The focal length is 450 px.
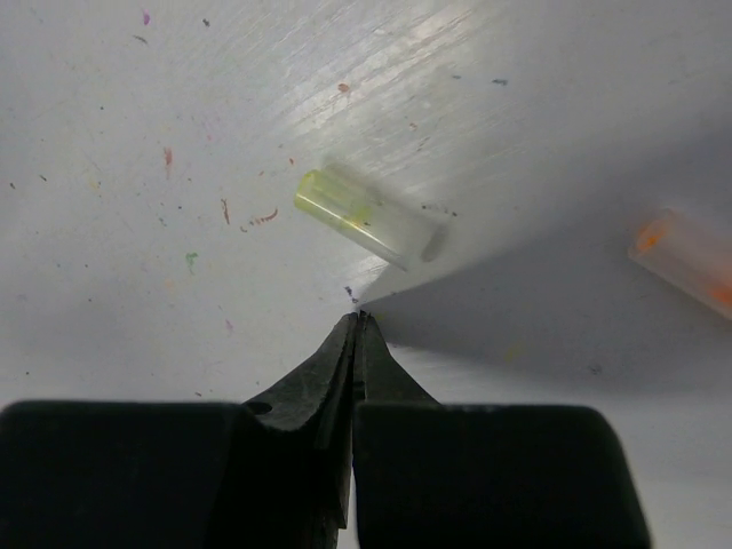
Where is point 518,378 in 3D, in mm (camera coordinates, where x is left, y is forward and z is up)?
(-43, 135, -32)

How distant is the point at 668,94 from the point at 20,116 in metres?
0.219

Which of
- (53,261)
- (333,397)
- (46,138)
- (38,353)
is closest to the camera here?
(333,397)

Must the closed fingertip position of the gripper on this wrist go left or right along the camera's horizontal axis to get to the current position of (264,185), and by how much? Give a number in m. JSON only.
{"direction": "left", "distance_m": 0.029}

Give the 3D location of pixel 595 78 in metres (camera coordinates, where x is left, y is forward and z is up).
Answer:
(-0.046, 0.093, 0.040)

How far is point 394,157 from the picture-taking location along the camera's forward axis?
0.119 m

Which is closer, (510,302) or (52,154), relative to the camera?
(510,302)

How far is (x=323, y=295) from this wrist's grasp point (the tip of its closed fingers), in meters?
0.016

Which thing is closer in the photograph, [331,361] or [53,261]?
[331,361]

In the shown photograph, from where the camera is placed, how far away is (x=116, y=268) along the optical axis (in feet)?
0.643

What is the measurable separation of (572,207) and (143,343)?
19.9cm

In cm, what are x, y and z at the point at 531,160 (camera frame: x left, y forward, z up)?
(-3.7, 10.5, 2.6)

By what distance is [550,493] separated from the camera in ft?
0.099

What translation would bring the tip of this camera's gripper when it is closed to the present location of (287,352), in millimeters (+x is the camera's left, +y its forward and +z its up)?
(28, 24, -13)

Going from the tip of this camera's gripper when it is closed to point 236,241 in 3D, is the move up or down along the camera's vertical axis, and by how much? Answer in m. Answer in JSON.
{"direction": "up", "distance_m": 0.029}

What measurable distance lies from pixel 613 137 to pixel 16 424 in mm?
108

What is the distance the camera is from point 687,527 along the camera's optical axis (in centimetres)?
13.4

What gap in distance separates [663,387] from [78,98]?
208 millimetres

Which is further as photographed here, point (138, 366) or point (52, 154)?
point (138, 366)

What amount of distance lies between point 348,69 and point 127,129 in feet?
0.294

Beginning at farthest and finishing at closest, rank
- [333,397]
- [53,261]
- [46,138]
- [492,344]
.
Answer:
[53,261] → [46,138] → [492,344] → [333,397]

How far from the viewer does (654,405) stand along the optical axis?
0.121m

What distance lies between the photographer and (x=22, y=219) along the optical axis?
0.210 metres

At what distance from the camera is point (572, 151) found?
0.331 feet

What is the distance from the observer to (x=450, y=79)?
0.105m

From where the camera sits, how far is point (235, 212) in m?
0.152

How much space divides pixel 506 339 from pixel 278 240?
79mm
